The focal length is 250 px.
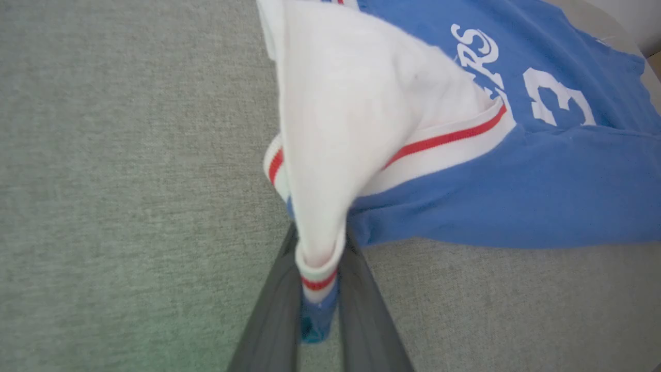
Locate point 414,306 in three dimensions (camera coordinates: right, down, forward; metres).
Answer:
(0.041, 0.060, 0.120)

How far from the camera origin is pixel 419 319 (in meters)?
0.120

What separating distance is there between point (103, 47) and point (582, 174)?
10.91 inches

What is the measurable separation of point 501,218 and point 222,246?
132 mm

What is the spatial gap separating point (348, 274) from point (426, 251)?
7.4 cm

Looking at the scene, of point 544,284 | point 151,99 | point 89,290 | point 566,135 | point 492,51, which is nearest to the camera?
point 89,290

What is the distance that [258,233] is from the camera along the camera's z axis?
0.106 metres

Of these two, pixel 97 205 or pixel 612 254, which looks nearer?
pixel 97 205

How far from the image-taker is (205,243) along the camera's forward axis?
0.327 ft

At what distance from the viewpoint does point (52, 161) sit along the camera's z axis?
0.302ft

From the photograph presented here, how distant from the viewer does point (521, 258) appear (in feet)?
0.481

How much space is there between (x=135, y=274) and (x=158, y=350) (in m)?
0.028

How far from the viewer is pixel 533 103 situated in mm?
184

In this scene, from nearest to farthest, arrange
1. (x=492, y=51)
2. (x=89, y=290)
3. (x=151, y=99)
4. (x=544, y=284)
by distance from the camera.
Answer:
(x=89, y=290)
(x=151, y=99)
(x=544, y=284)
(x=492, y=51)

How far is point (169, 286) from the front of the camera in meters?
0.093

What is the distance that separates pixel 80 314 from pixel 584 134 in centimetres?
29.5

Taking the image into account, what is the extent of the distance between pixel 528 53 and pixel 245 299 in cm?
27.2

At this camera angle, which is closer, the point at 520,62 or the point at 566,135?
the point at 566,135

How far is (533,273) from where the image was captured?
0.147 metres

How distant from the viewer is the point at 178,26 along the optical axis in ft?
0.412

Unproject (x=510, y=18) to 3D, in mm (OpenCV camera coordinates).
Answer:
(155, -136, 209)

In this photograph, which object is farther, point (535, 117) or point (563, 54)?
point (563, 54)

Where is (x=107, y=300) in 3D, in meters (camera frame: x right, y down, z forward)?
(-0.078, 0.043, 0.087)
